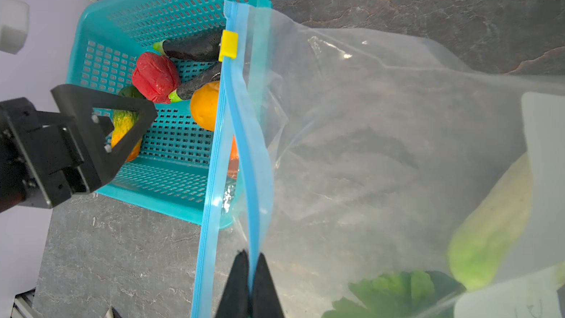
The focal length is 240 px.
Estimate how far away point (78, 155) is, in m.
0.16
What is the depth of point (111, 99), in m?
0.18
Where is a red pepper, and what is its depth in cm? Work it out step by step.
Pixel: (156, 80)
Opposite edges: (135, 66), (176, 88)
Size in the image = √((176 − 135)² + (88 − 66)²) = 47 px
Actual size ≈ 7.3 cm
Depth = focal length × actual size / size in the image = 240 × 7.3 / 47 = 37.3 cm
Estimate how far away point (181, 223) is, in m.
0.37
